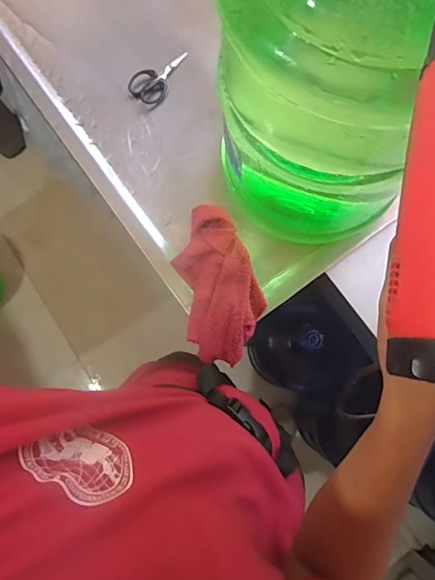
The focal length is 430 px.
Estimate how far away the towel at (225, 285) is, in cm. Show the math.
Edge pixels: (200, 205), (233, 366)
Physical span ≈ 23.2 cm
Span in pixels = √((233 - 200)² + (366 - 205)²) = 164 px
Distance = focal length × physical span / span in pixels = 430 × 23.2 / 164 = 60.8 cm
